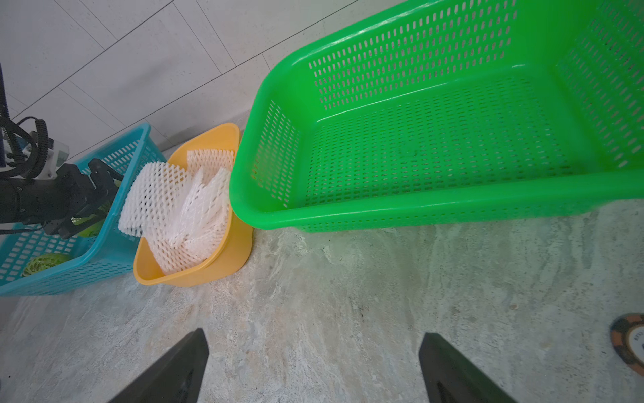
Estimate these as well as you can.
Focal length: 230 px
[INFO] jaws-to-green basket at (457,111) translation (cm; use signs: + is right and up and forward): [+18, +7, +25]
[INFO] the yellow tub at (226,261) lateral offset relative to the gripper (cm; count right as positive): -11
[INFO] end effector approach distance the yellow tub (cm): 17
